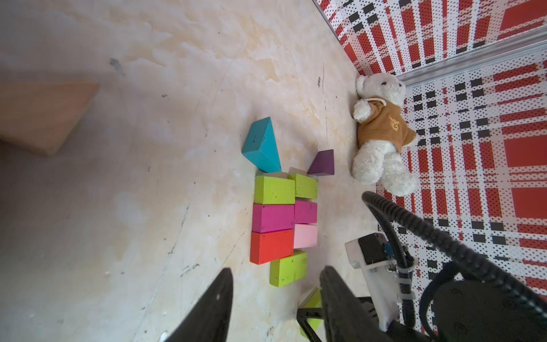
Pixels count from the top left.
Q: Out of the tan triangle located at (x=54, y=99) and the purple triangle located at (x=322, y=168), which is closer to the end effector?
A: tan triangle
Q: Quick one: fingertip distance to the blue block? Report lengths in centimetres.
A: 12.0
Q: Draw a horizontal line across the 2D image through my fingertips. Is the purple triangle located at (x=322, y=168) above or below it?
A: above
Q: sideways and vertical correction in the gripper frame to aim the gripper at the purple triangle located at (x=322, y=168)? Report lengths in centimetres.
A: right 7.3, then down 4.8
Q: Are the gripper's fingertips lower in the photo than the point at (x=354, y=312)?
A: no
